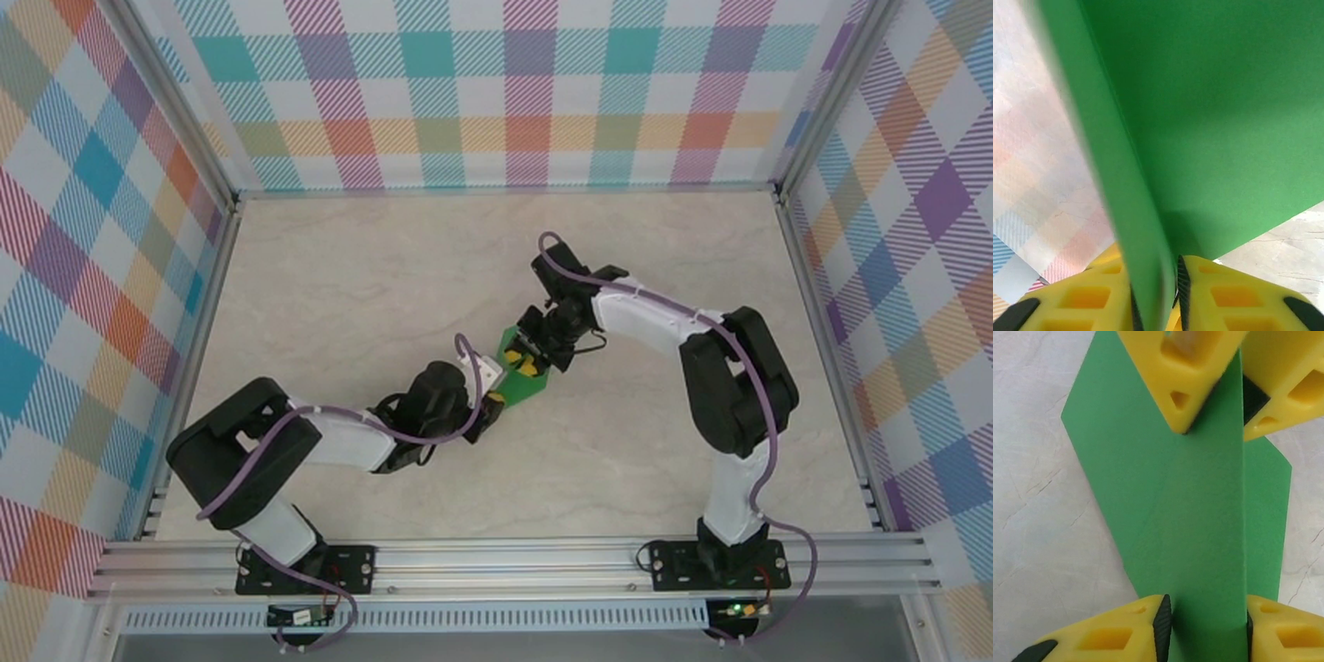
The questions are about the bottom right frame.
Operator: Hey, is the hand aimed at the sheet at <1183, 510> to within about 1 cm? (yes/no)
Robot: no
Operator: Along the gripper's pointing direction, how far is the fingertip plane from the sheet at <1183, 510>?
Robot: Estimated 1.3 cm.
